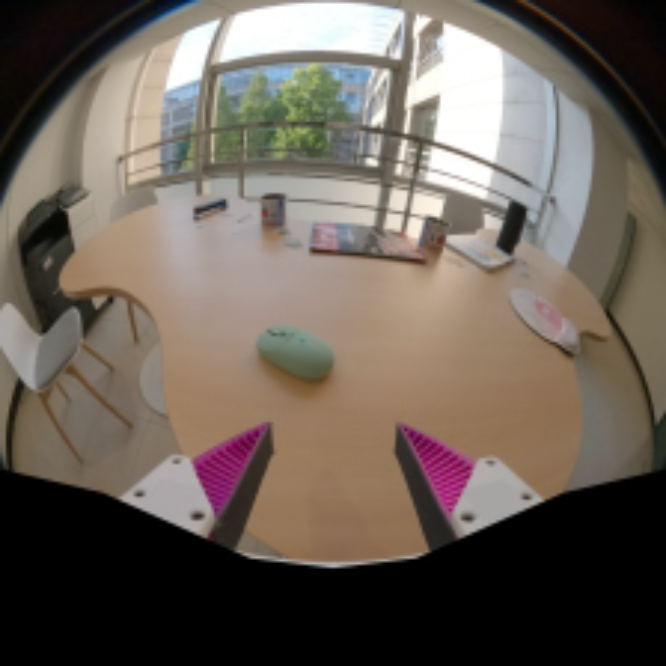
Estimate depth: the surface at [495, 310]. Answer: The surface at [495, 310] sits about 46.6 cm away.
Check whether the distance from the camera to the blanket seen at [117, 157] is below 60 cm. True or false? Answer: I can't spot any blanket.
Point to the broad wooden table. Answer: [358, 373]
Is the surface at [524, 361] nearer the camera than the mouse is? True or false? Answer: False
